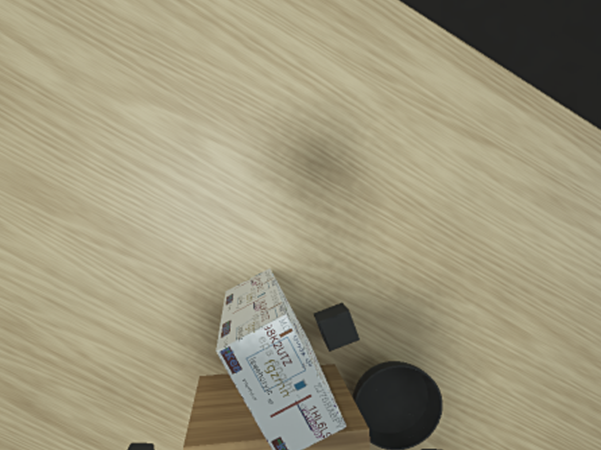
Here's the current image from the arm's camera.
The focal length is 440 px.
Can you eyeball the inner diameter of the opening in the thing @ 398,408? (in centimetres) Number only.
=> 7.4
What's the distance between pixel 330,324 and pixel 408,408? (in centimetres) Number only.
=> 11.9
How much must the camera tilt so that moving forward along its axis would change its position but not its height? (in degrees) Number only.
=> 81
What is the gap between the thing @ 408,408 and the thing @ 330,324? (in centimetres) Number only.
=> 3.3
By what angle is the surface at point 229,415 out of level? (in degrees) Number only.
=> 90
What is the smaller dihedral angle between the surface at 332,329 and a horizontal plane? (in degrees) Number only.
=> 0
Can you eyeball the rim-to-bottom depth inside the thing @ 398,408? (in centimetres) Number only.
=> 1.8
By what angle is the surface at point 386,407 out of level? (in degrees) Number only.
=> 0
